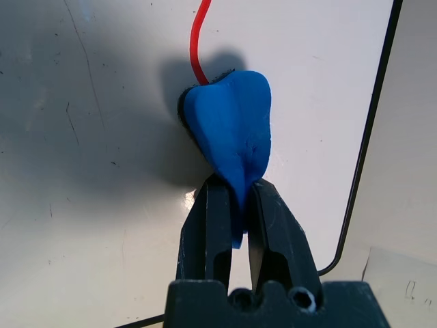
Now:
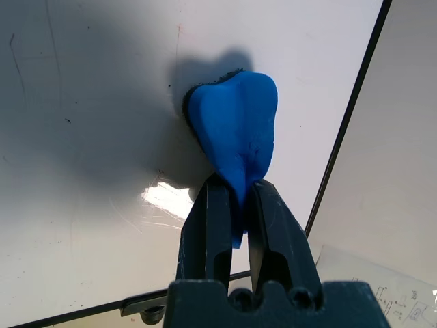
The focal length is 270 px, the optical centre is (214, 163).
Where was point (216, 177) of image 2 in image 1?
on the gripper
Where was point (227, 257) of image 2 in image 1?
on the gripper
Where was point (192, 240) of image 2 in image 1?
on the gripper
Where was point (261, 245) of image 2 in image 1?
on the gripper
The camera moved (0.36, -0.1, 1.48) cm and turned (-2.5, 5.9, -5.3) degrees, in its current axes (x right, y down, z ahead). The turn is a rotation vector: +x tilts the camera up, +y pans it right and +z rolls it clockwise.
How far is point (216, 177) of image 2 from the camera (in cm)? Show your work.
Same point in image 1: it moves with the camera, so can't triangulate
Depth ≈ 11.1 cm
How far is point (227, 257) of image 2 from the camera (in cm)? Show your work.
Same point in image 1: it moves with the camera, so can't triangulate
Depth ≈ 8.0 cm
